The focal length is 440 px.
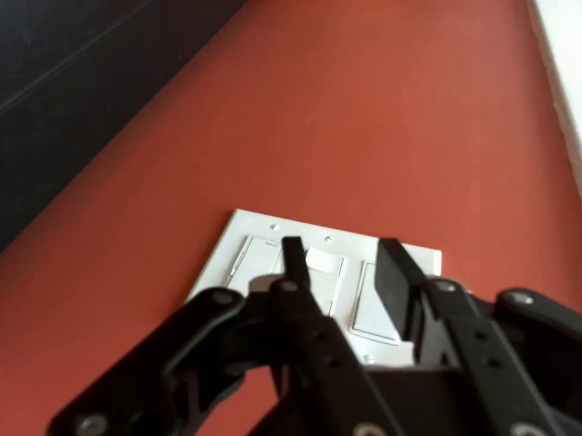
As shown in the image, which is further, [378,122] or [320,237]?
[378,122]

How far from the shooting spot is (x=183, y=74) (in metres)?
0.541

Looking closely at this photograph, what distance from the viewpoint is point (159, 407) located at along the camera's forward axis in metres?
0.083

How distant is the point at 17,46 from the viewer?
0.263 metres

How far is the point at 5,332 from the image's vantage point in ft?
0.952

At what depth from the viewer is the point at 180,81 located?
530 mm

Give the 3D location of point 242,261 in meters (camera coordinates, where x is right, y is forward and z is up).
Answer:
(-0.037, 0.333, -0.033)

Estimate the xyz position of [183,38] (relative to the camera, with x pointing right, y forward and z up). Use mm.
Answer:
(-125, 512, 210)

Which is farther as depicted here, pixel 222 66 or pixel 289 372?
pixel 222 66

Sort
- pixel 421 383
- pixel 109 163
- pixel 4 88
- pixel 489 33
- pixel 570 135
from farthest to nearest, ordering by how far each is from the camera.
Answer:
pixel 489 33, pixel 570 135, pixel 109 163, pixel 4 88, pixel 421 383

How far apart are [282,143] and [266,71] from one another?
0.495 ft

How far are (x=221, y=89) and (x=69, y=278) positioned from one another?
0.293 metres

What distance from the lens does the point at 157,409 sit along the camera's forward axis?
82 millimetres

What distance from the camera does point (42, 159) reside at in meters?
0.318

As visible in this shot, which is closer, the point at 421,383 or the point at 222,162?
the point at 421,383

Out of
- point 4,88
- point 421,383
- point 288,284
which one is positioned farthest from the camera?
point 4,88

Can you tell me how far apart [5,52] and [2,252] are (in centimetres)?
16.2

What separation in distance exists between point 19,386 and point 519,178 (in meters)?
0.427

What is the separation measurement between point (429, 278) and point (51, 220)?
334 millimetres

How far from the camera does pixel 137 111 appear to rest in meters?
0.444

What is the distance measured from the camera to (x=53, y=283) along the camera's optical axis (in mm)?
320

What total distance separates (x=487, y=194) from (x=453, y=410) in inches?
13.76

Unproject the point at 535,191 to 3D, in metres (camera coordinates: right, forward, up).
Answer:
(0.213, 0.406, 0.023)
